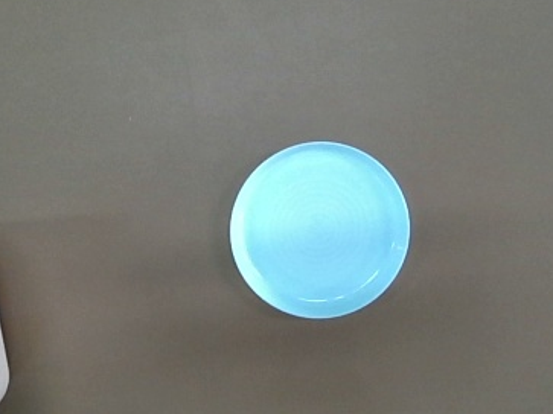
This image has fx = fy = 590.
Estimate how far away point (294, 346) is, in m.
0.639
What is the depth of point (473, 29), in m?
0.588
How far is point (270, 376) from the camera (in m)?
0.644
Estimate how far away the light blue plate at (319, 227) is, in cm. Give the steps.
True span ≈ 18.3 cm
Edge pixels: (230, 229), (409, 229)
Apparent span = 409 − 230 = 179 px
Depth = focal length × true span ÷ apparent span = 590 × 18.3 ÷ 179 = 60.3 cm
